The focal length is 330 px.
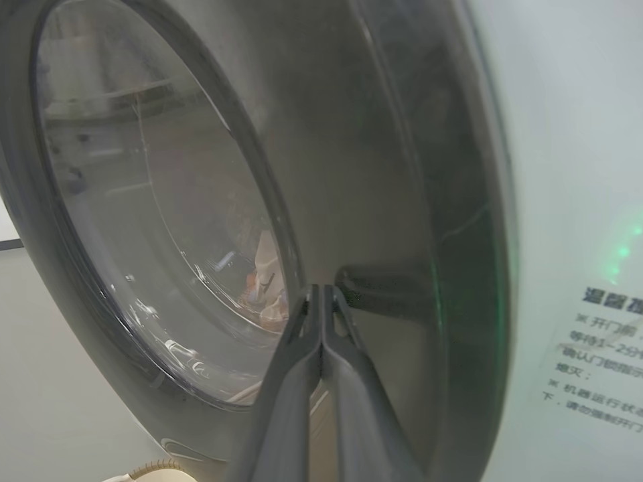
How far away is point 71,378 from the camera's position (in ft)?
2.268

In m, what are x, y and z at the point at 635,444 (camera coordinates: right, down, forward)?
(0.082, 0.053, 0.084)

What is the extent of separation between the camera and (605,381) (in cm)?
8.2

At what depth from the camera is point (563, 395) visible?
0.288 ft

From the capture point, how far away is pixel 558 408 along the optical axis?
0.090m

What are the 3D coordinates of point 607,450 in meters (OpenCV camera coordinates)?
(0.078, 0.057, 0.088)

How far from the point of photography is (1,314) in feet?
2.920

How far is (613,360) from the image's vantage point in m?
0.080

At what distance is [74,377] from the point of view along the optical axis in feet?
2.268

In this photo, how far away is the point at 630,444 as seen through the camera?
0.277 ft

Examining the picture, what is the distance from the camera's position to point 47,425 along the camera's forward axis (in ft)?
1.924

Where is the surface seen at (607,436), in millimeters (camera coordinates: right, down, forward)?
(77, 52, 87)
